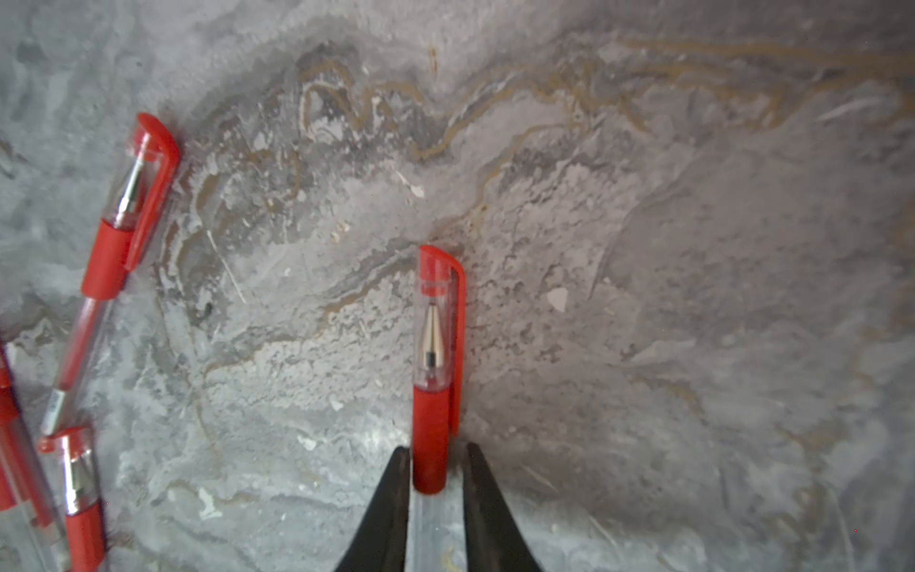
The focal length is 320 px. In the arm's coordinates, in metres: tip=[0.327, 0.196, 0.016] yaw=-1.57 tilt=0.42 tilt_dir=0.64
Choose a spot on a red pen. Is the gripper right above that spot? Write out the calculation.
Red pen: at (430, 434)
Going straight down, the gripper lands at: (441, 464)
Offset right in the picture ≈ -0.002 m
Offset up in the picture ≈ 0.011 m
Picture right, in the arm's axes = (cos(yaw), sin(yaw)) = (cos(-1.57), sin(-1.57)) = (0.001, -1.000)
Picture up, in the arm's axes = (-sin(yaw), cos(yaw)) = (1.000, 0.001)
Move = offset right × picture right + offset up × picture up = -0.002 × (0.001, -1.000) + 0.011 × (1.000, 0.001) = (0.011, 0.002) m
New position = tip + move = (0.327, 0.196) + (0.011, 0.002) = (0.338, 0.198) m
Distance to move = √(0.011² + 0.002²) = 0.011 m
Lined up (within 0.02 m)? 0.011 < 0.02, so yes
